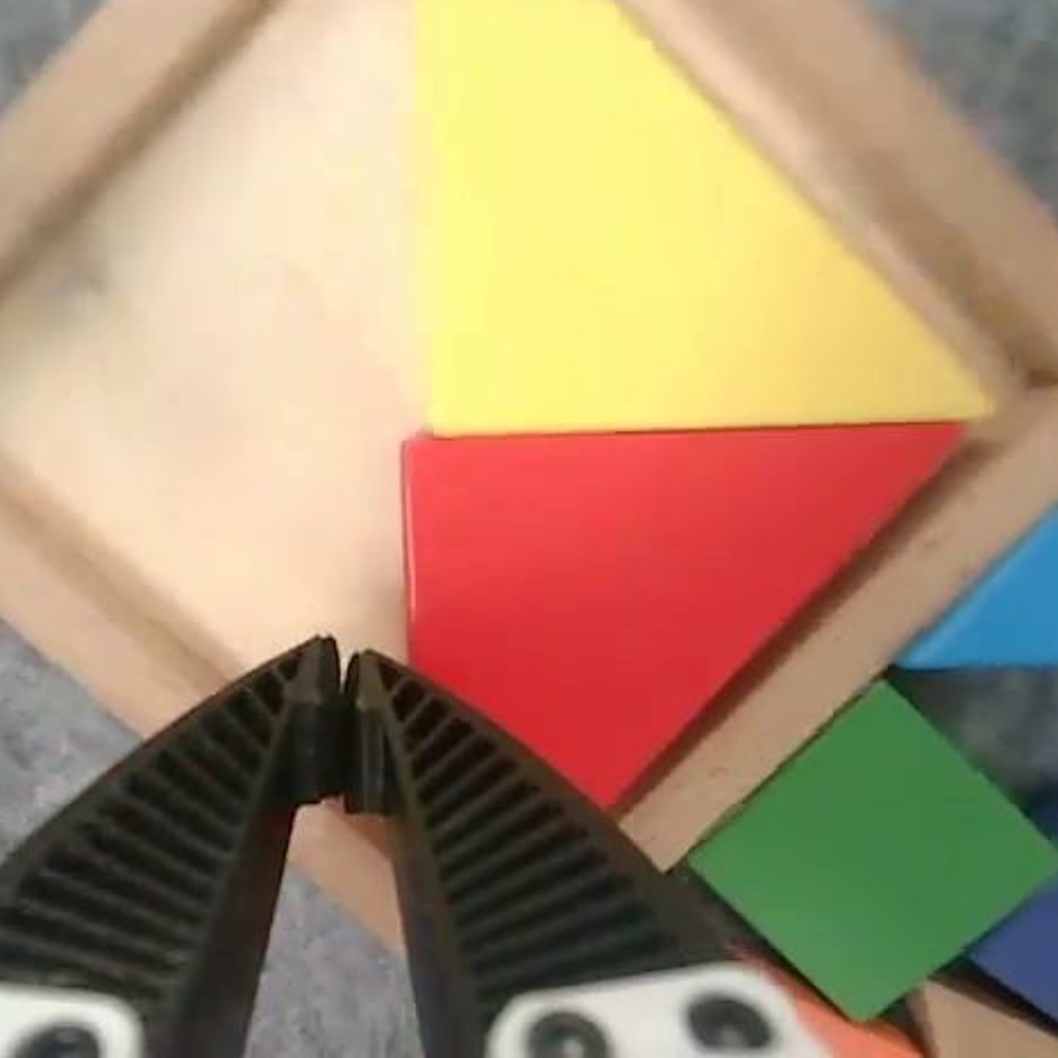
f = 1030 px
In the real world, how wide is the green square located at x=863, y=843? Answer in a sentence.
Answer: The green square located at x=863, y=843 is approximately 0.036 meters in width.
